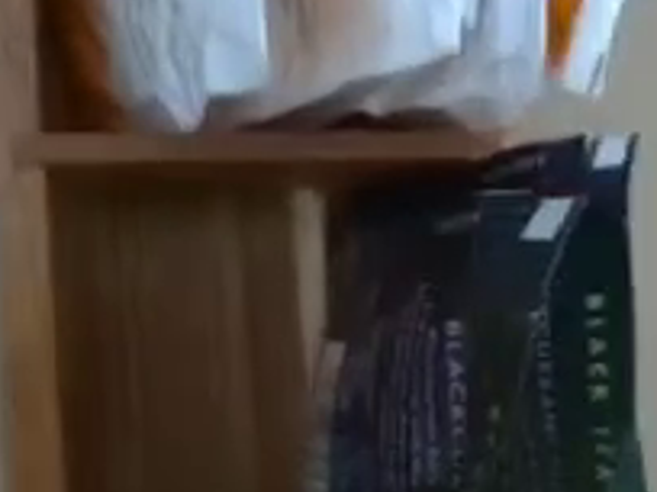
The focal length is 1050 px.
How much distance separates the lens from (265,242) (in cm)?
19.7

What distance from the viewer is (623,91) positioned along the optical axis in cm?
22.6

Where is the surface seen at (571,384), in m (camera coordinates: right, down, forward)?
(0.032, 0.019, 0.137)

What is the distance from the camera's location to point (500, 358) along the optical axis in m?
0.137

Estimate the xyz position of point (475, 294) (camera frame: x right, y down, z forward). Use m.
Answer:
(0.020, 0.007, 0.144)

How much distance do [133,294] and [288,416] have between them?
0.120 ft

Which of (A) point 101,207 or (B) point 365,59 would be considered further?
(A) point 101,207

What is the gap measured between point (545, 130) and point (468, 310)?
8.7 centimetres

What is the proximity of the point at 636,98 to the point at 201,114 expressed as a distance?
0.113 metres

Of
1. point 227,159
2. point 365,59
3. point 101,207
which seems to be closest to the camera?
point 365,59

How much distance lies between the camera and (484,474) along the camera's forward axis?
0.135 metres

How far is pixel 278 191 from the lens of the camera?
0.193m

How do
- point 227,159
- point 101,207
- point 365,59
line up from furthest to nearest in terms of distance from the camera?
point 101,207
point 227,159
point 365,59

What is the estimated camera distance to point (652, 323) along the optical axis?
224 millimetres

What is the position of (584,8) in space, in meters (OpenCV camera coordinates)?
(0.033, -0.031, 0.139)

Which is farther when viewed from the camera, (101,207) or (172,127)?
(101,207)

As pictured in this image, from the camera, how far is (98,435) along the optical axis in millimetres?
187

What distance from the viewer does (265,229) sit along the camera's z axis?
0.197 meters

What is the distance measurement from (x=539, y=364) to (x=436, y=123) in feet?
0.143

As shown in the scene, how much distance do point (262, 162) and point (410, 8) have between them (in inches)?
1.63

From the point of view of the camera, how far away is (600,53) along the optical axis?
142 millimetres

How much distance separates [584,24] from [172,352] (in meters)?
0.095
